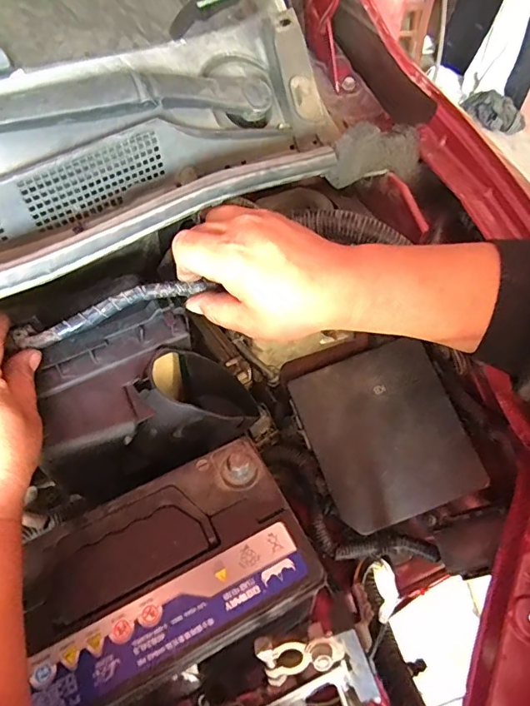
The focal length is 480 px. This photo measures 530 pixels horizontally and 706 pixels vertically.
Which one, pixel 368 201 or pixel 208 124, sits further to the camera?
pixel 368 201

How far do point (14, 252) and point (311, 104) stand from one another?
12.74 inches

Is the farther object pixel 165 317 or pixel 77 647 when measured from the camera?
pixel 165 317

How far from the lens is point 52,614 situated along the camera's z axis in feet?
1.037

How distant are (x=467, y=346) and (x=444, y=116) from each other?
0.909ft

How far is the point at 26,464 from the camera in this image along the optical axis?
0.988ft

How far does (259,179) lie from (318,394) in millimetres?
216

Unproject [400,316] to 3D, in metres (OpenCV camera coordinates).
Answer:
(0.096, -0.026, 0.339)

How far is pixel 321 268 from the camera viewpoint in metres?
0.340

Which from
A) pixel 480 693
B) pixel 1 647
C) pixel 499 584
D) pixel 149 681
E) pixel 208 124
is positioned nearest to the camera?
pixel 1 647

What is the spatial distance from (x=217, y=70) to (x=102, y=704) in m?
0.531

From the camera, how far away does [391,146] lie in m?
0.455

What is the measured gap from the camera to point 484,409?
50.0 centimetres

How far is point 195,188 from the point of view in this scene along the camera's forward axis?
0.370m

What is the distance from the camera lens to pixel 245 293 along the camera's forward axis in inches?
13.58

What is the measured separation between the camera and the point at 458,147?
47.8 cm

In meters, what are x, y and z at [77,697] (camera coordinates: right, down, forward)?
(-0.113, 0.208, 0.289)

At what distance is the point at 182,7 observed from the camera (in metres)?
0.469

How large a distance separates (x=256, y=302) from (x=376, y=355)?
191 mm

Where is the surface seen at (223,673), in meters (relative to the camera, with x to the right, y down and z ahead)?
(-0.040, 0.315, 0.469)

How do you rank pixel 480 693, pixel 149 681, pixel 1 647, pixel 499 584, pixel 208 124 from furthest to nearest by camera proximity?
pixel 208 124 > pixel 499 584 > pixel 480 693 > pixel 149 681 > pixel 1 647

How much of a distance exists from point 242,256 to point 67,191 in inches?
6.82

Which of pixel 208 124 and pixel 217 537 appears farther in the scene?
pixel 208 124
